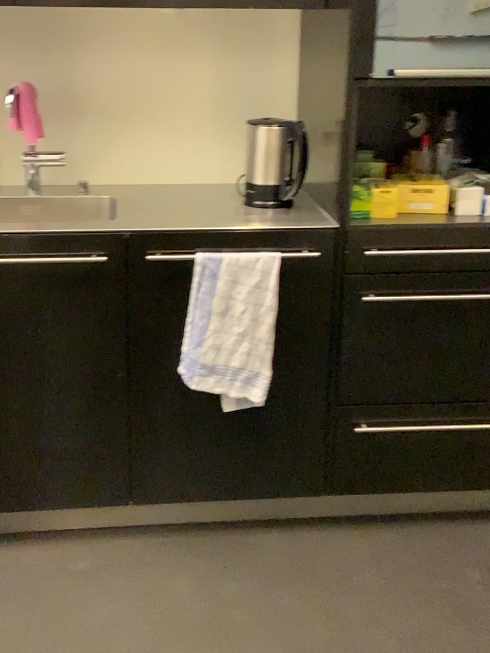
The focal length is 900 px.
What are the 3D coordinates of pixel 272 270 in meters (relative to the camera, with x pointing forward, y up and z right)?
(2.37, 0.15, 0.07)

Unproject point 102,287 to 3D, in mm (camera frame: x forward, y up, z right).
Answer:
(2312, 101, -367)

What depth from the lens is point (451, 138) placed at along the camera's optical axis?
2.78 metres

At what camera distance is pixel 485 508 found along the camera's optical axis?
2742 mm

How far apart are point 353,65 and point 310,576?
1328mm

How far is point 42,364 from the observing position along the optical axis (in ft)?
7.76

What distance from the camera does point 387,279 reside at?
7.97 ft

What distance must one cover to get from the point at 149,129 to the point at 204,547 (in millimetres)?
1266

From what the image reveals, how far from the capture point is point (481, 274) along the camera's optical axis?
8.07ft

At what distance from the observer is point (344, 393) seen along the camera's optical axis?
2524mm

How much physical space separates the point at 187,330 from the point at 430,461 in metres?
0.83

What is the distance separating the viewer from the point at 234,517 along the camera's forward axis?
2.62m

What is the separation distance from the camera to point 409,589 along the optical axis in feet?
7.86

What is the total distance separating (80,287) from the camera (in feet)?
7.56

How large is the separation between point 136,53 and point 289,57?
1.57 ft

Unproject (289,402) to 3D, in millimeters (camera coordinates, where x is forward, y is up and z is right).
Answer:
(2508, -207, 122)

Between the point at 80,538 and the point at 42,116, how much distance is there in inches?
49.6
